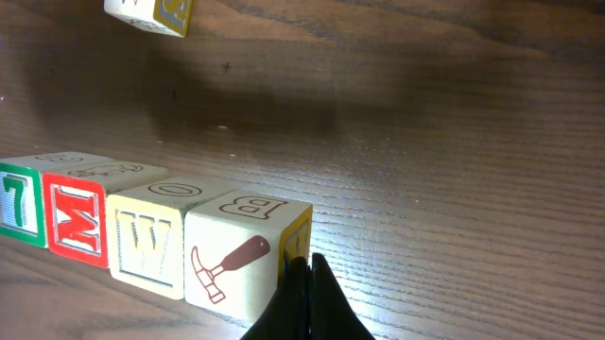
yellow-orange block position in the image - (146, 241)
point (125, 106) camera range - 19 centimeters
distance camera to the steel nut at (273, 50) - Not in this picture
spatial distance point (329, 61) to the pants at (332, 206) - Not in view
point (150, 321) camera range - 21 centimeters
